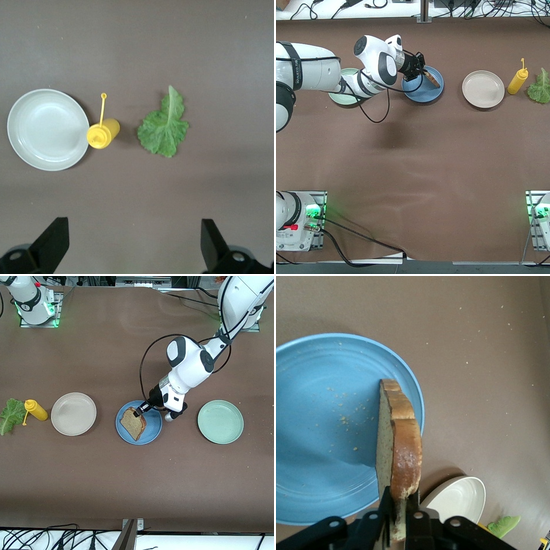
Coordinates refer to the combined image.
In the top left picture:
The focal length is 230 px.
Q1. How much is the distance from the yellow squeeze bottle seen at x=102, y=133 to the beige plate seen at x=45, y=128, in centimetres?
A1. 22.5

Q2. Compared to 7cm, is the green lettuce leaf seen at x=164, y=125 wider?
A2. Yes.

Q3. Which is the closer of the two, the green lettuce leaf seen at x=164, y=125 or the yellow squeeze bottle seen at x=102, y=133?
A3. yellow squeeze bottle

